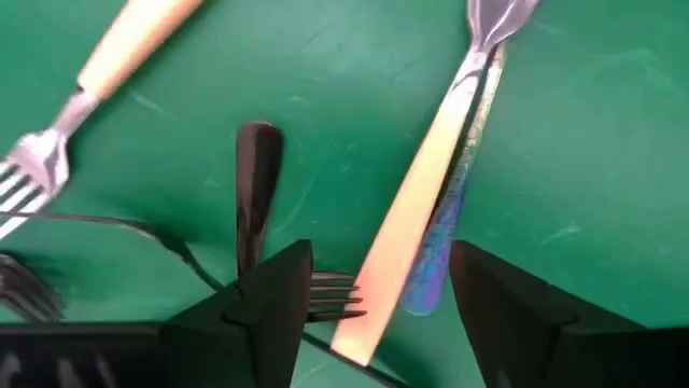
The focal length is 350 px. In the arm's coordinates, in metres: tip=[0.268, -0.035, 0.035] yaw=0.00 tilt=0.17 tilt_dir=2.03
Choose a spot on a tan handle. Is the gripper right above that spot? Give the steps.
Tan handle: pixel (389, 262)
Spot straight below the gripper: (376, 218)
Offset right in the image: about 0.006 m
Offset up in the image: about -0.016 m
Image right, in the arm's axes = (cos(yaw), sin(yaw)) = (cos(0.00), sin(0.00)) = (1.000, 0.000)
Image up, in the arm's axes = (-sin(yaw), cos(yaw)) = (0.000, 1.000)
Move = offset right * image right + offset up * image up = 0.006 * (1.000, 0.000) + (-0.016) * (0.000, 1.000) = (0.006, -0.016) m
New position = tip + move = (0.268, -0.035) + (0.006, -0.016) = (0.274, -0.051) m
Length of the move = sqrt(0.006^2 + (-0.016)^2) = 0.017 m
Lined up (within 0.02 m)? 0.017 < 0.02, so yes
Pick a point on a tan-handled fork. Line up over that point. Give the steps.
Tan-handled fork: pixel (34, 168)
Spot straight below the gripper: (376, 218)
Offset right in the image: about -0.151 m
Offset up in the image: about 0.020 m
Image right, in the arm's axes = (cos(yaw), sin(yaw)) = (cos(0.00), sin(0.00)) = (1.000, 0.000)
Image up, in the arm's axes = (-sin(yaw), cos(yaw)) = (0.000, 1.000)
Move = offset right * image right + offset up * image up = -0.151 * (1.000, 0.000) + 0.020 * (0.000, 1.000) = (-0.151, 0.020) m
New position = tip + move = (0.268, -0.035) + (-0.151, 0.020) = (0.117, -0.015) m
Length of the move = sqrt((-0.151)^2 + 0.020^2) = 0.152 m
Lined up to begin with (within 0.02 m)? 0.152 >= 0.02, so no
